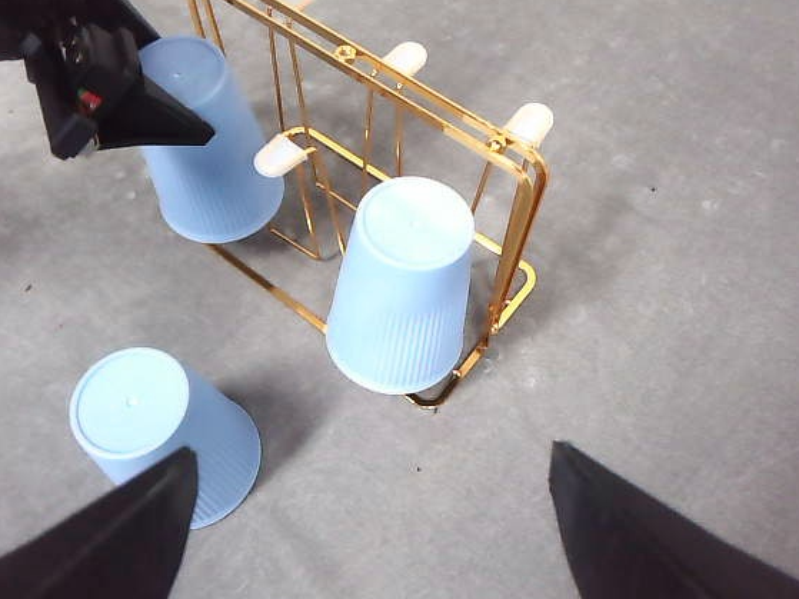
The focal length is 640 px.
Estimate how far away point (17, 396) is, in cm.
42.2
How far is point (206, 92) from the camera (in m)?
0.34
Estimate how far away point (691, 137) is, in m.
0.50
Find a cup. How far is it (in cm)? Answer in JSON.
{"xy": [398, 312], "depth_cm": 30.6}
